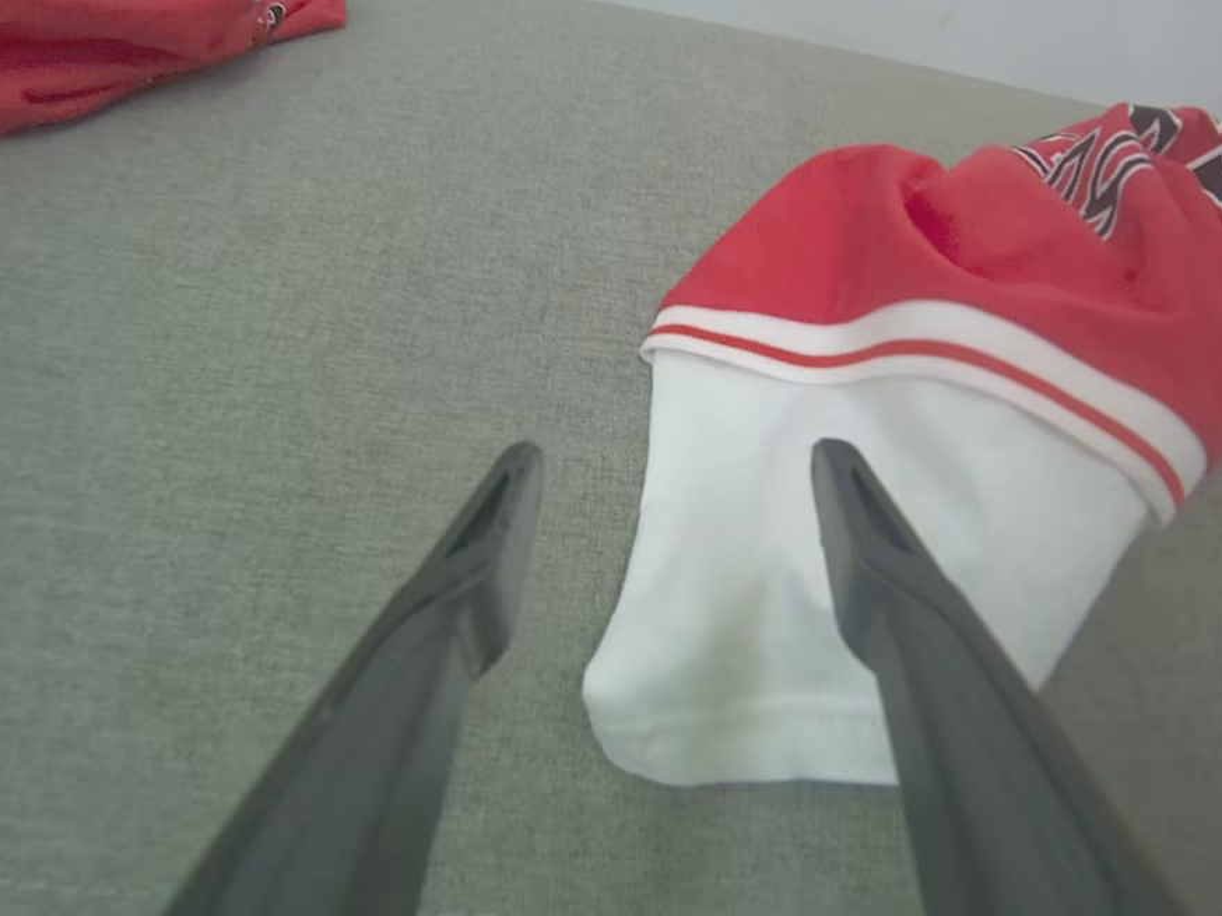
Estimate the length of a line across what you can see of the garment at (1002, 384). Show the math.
Real size: about 12.5 cm
Endpoints: (885, 146), (1102, 587)
Apparent size = sqrt((1102 - 885)^2 + (587 - 146)^2) = 491 px
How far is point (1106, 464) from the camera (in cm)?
14.2
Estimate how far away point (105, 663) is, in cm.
12.8
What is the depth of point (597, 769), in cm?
13.3
